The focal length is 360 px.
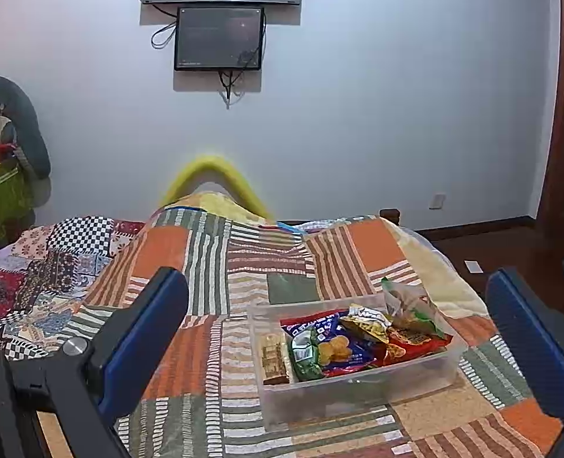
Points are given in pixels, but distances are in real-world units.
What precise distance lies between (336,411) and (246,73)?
1.466 metres

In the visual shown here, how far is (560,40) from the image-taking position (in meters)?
1.513

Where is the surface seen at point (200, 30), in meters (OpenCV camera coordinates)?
(-0.375, -0.815, 1.337)

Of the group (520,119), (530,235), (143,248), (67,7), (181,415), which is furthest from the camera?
(530,235)

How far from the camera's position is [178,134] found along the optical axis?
1.585 m

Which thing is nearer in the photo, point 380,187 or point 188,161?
point 188,161

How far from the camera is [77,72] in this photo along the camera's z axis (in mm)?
1386

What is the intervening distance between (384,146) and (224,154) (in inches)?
31.64

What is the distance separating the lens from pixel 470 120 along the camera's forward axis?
1.752 m

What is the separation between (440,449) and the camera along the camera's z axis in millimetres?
309

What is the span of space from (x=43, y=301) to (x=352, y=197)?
1499mm

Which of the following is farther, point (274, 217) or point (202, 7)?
point (274, 217)

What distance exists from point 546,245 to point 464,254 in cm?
63.2

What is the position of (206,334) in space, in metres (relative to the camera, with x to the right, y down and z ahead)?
(-0.119, 0.165, 0.538)

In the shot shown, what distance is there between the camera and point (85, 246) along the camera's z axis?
101.1 cm

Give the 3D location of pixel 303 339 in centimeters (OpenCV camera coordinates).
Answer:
(2.0, 12.3, 38.8)

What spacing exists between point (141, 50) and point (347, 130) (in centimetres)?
106.1

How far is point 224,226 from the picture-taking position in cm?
95.5

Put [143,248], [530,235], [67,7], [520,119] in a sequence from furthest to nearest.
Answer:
1. [530,235]
2. [520,119]
3. [67,7]
4. [143,248]

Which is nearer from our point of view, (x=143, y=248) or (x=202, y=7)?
(x=143, y=248)

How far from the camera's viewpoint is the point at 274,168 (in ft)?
5.630

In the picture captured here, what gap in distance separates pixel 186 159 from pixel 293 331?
1366mm

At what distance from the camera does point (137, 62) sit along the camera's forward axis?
141.8cm
